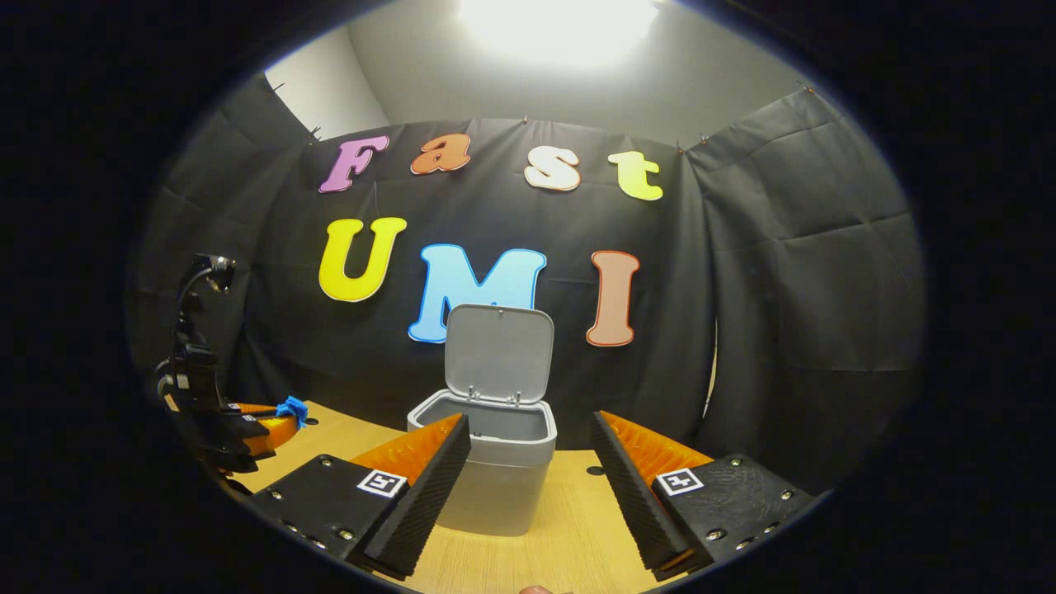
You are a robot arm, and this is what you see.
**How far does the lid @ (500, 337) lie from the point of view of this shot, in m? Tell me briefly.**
Looks like 0.472 meters.

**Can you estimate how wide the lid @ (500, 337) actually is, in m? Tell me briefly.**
Something like 0.201 meters.

